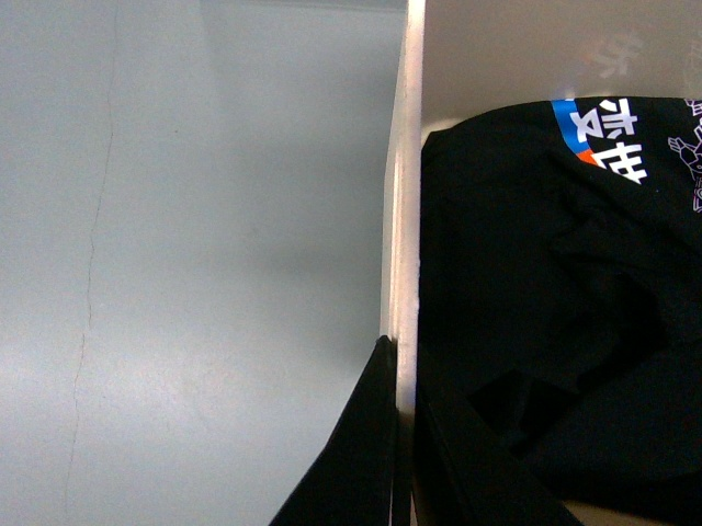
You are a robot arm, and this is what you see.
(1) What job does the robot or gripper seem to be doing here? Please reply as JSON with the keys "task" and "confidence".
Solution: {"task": "putting black fabric into a pale container or taking it out", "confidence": "medium"}
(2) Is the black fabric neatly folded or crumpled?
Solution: Loosely crumpled
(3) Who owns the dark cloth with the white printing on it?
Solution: The photo can't tell me that.
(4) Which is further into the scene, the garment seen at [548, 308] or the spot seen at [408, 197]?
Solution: The garment
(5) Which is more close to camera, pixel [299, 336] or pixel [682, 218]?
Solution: Pixel [682, 218]
